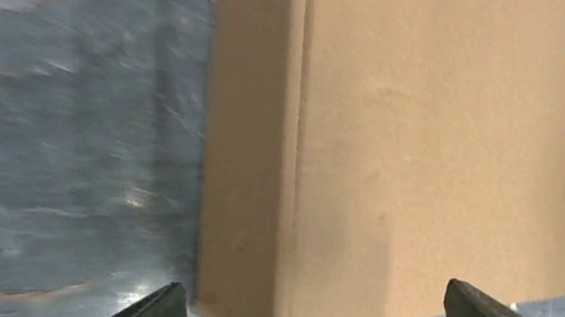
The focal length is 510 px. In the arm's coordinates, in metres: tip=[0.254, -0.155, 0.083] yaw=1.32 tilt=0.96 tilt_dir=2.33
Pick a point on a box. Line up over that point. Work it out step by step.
Box: at (429, 85)
Where the gripper would land: (284, 286)
Offset right in the picture ≈ 0.063 m
Offset up in the picture ≈ 0.069 m
Picture right, in the arm's axes = (cos(yaw), sin(yaw)) = (cos(1.32), sin(1.32)) = (0.248, 0.969)
Picture up, in the arm's axes = (-sin(yaw), cos(yaw)) = (-0.969, 0.248)
Move = offset right * picture right + offset up * picture up = 0.063 * (0.248, 0.969) + 0.069 * (-0.969, 0.248) = (-0.051, 0.078) m
New position = tip + move = (0.254, -0.155) + (-0.051, 0.078) = (0.203, -0.077) m
Distance to move = sqrt((-0.051)^2 + 0.078^2) = 0.093 m
Lined up to begin with (within 0.02 m)? 0.093 >= 0.02, so no
